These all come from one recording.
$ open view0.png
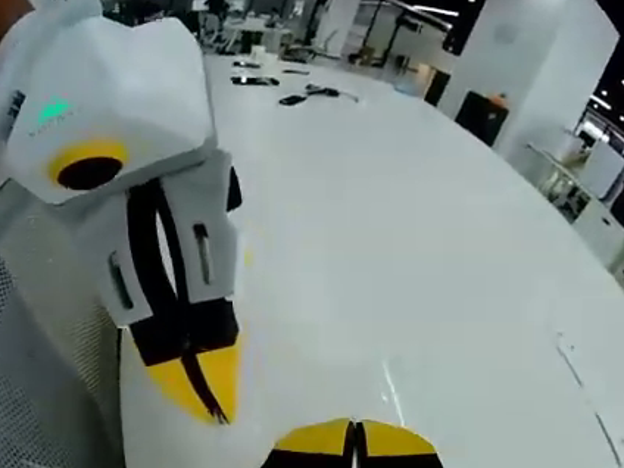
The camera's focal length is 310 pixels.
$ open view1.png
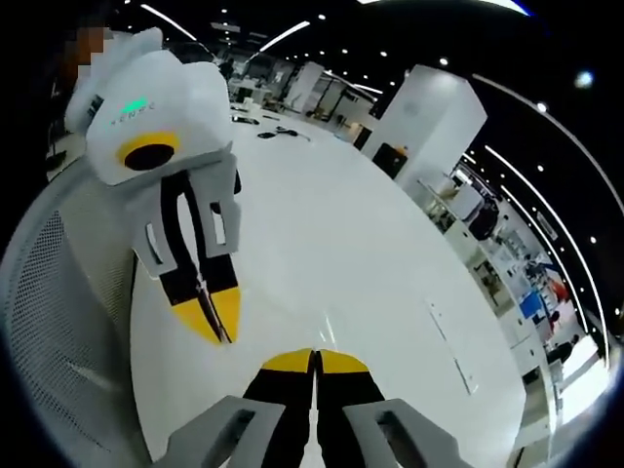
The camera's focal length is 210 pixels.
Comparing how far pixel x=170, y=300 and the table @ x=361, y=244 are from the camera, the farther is the table @ x=361, y=244.
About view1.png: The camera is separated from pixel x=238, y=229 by 0.130 m.
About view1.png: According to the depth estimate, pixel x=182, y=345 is 0.183 m from the camera.
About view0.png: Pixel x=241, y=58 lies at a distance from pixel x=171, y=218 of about 1.507 m.
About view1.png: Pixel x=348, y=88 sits 4.757 m from the camera.
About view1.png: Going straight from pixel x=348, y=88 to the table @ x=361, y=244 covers 6.576 m.
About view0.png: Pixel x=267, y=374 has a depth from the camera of 0.256 m.
